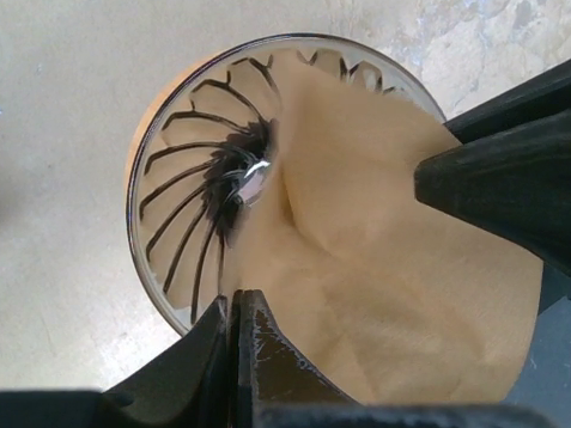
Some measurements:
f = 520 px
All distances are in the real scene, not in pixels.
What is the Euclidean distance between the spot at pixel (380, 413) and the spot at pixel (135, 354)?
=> Approximately 35.4 centimeters
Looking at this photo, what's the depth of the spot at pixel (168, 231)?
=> Approximately 16.6 centimeters
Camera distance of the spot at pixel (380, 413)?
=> Approximately 3.4 centimeters
